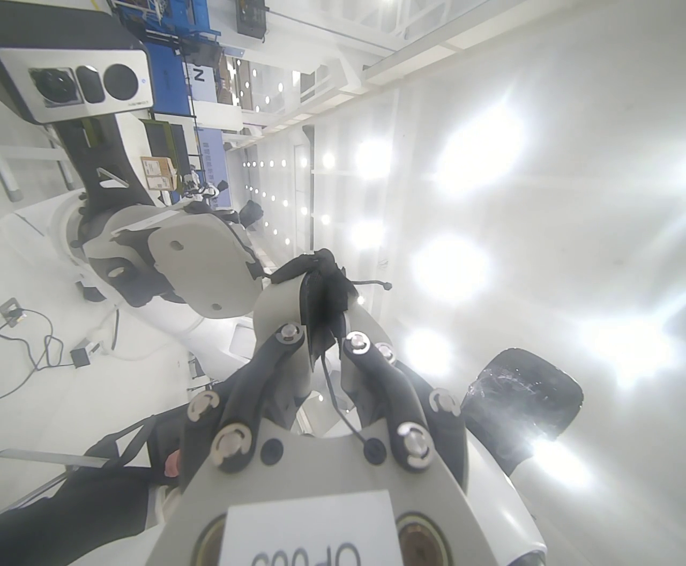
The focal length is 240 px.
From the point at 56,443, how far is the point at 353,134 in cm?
578.5

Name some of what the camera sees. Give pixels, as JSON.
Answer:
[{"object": "zip tie", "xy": [375, 281]}]

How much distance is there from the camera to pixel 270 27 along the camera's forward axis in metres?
4.51

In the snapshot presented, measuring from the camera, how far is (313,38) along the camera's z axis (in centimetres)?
445.5

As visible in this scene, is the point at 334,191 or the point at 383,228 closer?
the point at 383,228

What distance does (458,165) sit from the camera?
357.5 cm

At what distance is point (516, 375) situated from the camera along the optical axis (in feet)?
1.60

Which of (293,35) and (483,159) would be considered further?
(293,35)

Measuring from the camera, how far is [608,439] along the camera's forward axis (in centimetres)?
268.5

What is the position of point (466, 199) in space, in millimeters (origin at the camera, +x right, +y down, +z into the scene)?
(2031, -1221, 3556)

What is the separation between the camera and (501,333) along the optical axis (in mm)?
3548

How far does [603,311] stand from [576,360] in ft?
2.26

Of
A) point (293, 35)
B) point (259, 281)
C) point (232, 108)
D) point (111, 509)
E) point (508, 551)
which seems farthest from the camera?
point (232, 108)

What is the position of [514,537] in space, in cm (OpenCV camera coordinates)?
(22.1, 30.7, 28.6)

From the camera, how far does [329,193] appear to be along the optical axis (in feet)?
19.24

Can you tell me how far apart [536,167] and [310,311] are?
3952 mm

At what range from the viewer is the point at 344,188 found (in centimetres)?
545.0

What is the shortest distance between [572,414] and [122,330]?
3.15 m
